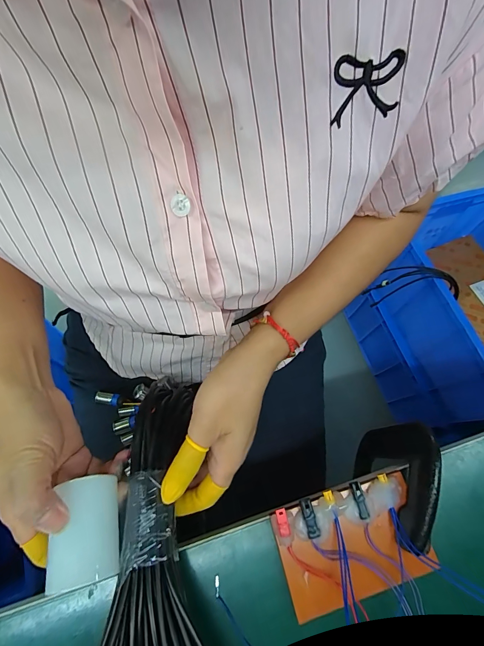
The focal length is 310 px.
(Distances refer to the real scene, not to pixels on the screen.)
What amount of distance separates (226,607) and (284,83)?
34.6cm

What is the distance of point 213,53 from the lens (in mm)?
143

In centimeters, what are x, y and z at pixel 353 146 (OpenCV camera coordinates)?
(6.3, -9.9, 17.3)

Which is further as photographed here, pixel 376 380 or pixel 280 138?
pixel 376 380

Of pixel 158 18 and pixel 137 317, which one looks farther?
pixel 137 317

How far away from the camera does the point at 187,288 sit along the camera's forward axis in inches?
8.56

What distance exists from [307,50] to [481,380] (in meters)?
0.746

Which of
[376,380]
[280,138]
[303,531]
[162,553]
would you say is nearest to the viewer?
[280,138]

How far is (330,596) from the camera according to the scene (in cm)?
23.2

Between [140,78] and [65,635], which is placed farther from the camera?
[65,635]

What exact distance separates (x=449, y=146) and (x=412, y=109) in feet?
0.246

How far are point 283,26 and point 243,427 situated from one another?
24.4 cm

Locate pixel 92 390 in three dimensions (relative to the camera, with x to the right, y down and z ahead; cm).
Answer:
(-20.6, 9.2, 42.4)

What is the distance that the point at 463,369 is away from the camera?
0.698 metres

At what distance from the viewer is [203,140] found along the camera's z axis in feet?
0.546

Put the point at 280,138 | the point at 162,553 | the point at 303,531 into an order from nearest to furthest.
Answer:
the point at 280,138 → the point at 162,553 → the point at 303,531

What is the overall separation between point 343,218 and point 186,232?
105 mm

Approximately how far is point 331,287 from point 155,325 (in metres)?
0.162

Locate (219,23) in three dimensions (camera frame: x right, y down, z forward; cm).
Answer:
(-1.0, -13.2, 13.6)

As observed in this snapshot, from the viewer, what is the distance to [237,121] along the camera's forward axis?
0.159m

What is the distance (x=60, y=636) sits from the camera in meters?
0.220

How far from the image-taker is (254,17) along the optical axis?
0.445 ft

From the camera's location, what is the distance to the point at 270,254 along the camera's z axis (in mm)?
205
